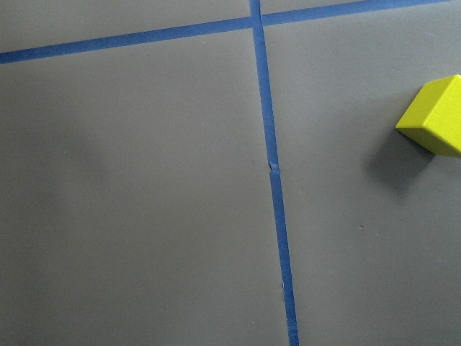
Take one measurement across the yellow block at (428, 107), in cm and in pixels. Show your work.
Real size: about 6.0 cm
Edge pixels: (428, 82), (428, 150)
Apparent size = 150 - 82 = 68 px
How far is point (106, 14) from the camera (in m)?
0.303
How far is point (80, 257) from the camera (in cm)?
33.2
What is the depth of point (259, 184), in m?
0.321
